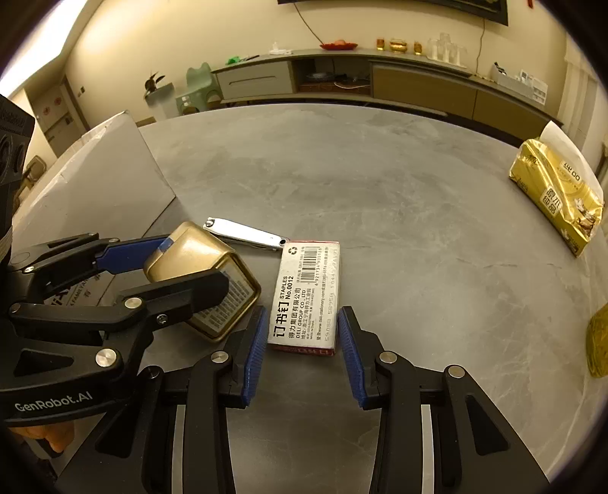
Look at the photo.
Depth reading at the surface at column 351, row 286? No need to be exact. 15 cm
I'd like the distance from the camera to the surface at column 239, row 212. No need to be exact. 21 cm
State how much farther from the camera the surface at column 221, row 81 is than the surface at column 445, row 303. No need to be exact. 117 cm
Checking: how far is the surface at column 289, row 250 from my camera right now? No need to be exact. 15 cm
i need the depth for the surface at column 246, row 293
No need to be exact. 14 cm
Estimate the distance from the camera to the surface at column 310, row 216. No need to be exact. 19 cm
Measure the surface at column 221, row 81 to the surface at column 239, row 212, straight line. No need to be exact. 170 cm
